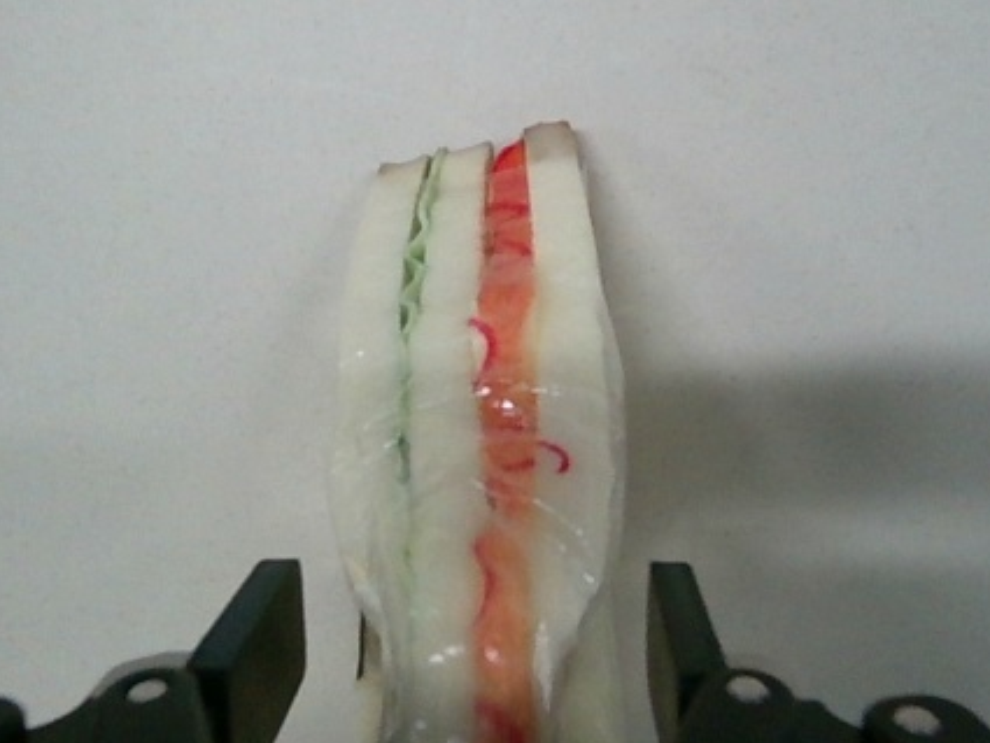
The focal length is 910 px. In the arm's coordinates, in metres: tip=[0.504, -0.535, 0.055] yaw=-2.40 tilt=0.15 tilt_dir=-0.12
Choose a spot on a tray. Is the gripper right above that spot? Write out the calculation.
Tray: at (900, 26)
Spot straight below the gripper: (480, 597)
Error right in the picture ≈ 0.089 m
Error up in the picture ≈ 0.112 m
Picture right, in the arm's axes = (cos(yaw), sin(yaw)) = (cos(-2.40), sin(-2.40)) = (-0.737, -0.675)
Picture up, in the arm's axes = (-sin(yaw), cos(yaw)) = (0.675, -0.737)
Move = error right × picture right + error up × picture up = 0.089 × (-0.737, -0.675) + 0.112 × (0.675, -0.737) = (0.010, -0.143) m
Goal = tip + move = (0.504, -0.535) + (0.010, -0.143) = (0.514, -0.678) m
Length of the move = √(0.010² + (-0.143)²) = 0.143 m
Lined up (within 0.02 m)? 0.143 ≥ 0.02, so no
